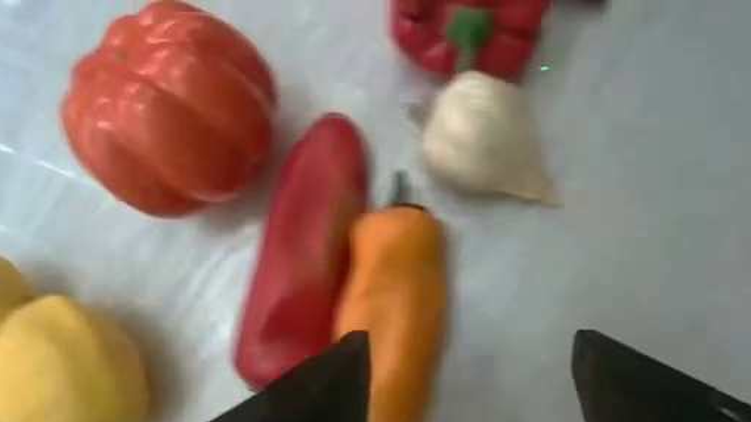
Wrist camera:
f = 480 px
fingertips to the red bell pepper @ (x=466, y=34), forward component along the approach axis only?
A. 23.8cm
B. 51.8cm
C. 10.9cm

C

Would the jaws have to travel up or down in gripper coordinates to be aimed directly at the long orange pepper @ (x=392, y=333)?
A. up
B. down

B

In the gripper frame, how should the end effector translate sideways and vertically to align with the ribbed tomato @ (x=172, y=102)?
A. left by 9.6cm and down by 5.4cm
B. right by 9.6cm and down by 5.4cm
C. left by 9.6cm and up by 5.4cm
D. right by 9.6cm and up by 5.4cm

C

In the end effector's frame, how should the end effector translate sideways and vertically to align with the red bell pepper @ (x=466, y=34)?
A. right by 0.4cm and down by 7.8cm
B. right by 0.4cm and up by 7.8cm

B

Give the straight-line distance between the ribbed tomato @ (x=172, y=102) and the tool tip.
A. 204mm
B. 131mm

B

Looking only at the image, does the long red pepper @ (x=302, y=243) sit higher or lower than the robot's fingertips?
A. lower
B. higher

B

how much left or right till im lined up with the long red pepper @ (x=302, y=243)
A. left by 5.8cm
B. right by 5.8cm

A

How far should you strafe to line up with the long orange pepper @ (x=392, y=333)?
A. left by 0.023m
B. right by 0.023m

A

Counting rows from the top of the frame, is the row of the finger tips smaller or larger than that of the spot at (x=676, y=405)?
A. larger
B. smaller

B

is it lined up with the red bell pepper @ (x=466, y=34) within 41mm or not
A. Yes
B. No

B

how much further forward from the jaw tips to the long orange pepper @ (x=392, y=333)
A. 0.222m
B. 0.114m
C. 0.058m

C

